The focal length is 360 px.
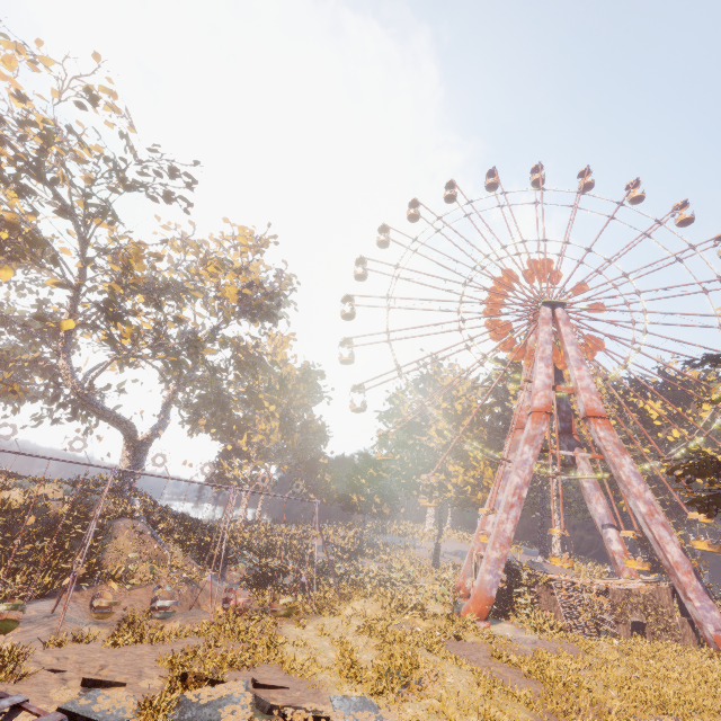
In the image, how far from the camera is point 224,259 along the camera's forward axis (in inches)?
1172

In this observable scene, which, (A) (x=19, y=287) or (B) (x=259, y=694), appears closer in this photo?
(B) (x=259, y=694)

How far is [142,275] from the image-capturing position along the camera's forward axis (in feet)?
85.7

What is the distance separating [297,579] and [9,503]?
20.4 m

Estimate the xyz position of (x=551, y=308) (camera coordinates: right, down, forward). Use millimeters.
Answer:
(18787, -5154, 35469)

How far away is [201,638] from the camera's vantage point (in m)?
15.2

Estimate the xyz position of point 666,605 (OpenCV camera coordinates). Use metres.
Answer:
(21.28, 17.05, 25.08)

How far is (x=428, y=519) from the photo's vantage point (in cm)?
7638

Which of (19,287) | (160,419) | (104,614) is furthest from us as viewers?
(19,287)

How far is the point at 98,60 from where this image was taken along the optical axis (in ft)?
59.9

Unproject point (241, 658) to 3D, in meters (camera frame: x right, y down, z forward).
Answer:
(-4.36, 10.93, 13.22)

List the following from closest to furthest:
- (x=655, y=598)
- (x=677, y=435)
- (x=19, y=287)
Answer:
(x=655, y=598) < (x=19, y=287) < (x=677, y=435)

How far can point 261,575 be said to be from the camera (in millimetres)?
28938

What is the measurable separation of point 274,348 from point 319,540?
31.7m

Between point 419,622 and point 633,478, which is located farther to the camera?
point 633,478

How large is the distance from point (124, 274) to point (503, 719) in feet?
90.9

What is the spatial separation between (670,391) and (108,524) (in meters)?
62.7

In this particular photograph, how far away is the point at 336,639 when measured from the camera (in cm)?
1644

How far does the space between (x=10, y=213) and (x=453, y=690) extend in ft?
104

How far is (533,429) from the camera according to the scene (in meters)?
29.4

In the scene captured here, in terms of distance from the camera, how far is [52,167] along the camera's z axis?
19.8 metres

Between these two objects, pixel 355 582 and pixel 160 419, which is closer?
pixel 355 582

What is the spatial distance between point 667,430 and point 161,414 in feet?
212
